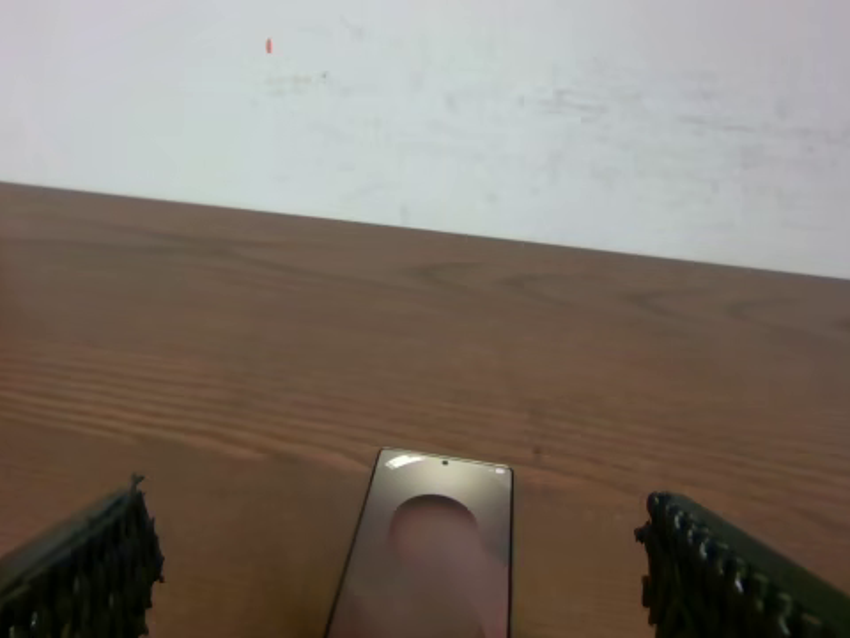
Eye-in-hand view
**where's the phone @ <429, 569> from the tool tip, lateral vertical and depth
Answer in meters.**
right by 0.008 meters, down by 0.155 meters, forward by 0.122 meters

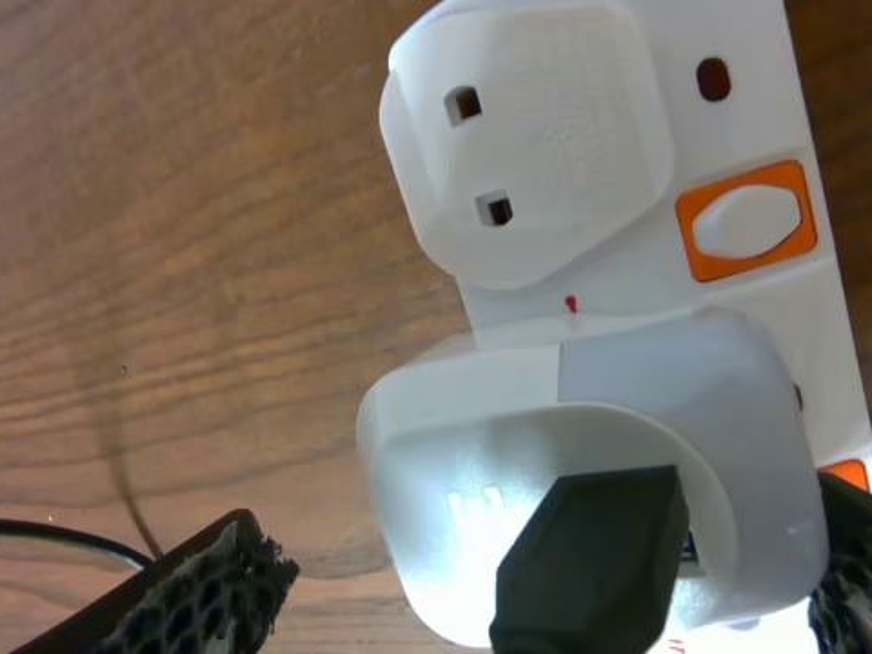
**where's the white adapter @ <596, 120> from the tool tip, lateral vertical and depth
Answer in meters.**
right by 0.014 meters, up by 0.062 meters, forward by 0.028 meters

